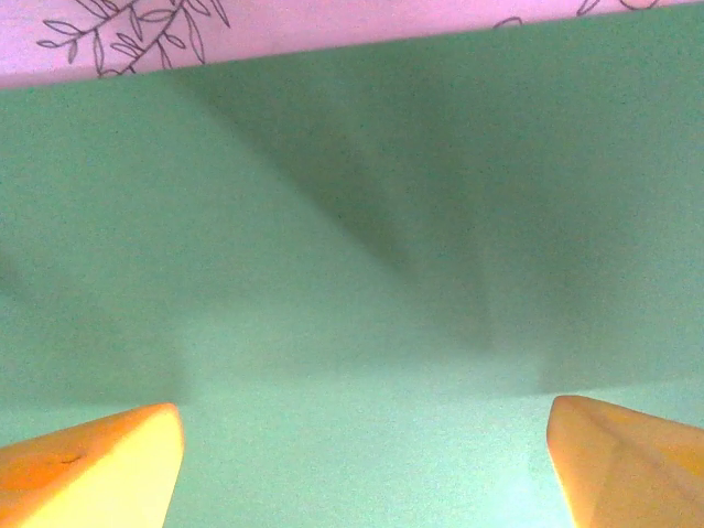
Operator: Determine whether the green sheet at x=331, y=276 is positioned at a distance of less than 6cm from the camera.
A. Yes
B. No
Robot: B
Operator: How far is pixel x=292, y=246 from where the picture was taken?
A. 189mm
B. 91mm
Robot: B
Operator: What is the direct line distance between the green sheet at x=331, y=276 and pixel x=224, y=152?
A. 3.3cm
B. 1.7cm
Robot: A
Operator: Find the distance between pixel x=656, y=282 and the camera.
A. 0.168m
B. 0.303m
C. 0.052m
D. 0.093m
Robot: D
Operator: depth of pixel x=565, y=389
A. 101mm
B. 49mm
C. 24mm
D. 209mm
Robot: A
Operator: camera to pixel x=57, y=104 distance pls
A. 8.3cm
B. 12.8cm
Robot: A
